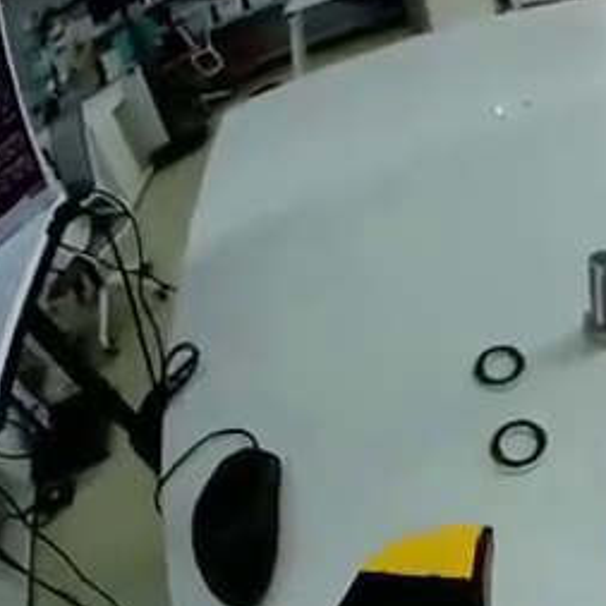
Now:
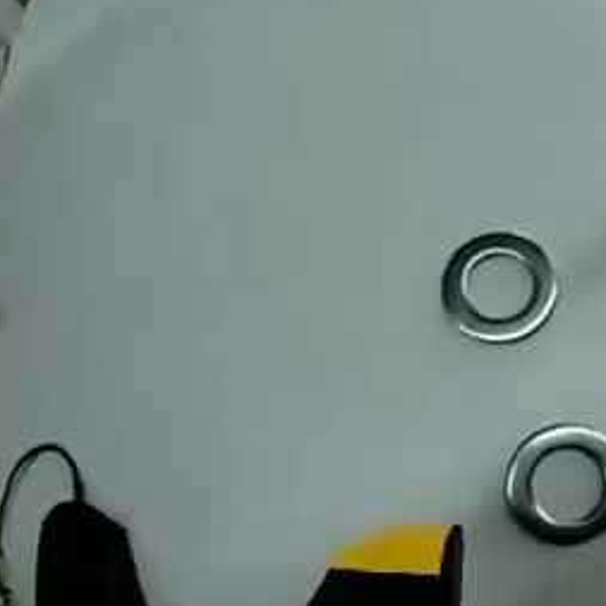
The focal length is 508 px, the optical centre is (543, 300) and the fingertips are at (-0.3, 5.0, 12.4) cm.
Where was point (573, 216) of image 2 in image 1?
[538, 334]
